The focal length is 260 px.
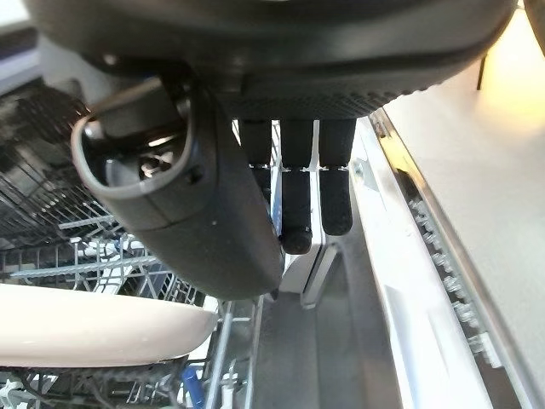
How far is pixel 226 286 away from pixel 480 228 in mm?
256

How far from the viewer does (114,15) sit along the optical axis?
0.128ft

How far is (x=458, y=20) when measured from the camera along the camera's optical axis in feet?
0.140

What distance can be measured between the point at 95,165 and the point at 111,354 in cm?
21.0

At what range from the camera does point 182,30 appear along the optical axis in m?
0.040

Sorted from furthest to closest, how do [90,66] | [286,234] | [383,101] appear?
[286,234] > [383,101] > [90,66]

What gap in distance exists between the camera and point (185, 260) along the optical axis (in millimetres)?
67

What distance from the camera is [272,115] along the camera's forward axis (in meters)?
0.081

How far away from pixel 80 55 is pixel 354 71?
0.164ft

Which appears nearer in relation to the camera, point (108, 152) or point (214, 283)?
point (108, 152)

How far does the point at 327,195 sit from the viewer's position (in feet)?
0.453

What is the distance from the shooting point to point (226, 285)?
80 millimetres

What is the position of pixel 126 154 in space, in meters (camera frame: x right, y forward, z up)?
(-0.028, 0.051, 0.012)

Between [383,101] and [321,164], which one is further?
[321,164]

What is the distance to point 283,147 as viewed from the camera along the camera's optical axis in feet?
0.433

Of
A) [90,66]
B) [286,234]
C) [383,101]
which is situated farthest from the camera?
[286,234]

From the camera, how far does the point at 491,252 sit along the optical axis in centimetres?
22.1

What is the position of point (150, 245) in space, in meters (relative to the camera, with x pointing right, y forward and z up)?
(-0.029, 0.062, -0.008)

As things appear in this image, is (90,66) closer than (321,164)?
Yes

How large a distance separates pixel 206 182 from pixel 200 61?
2.2 cm

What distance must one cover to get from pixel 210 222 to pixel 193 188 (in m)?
0.011

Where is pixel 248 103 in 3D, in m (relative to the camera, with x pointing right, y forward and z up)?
(-0.006, 0.068, 0.029)
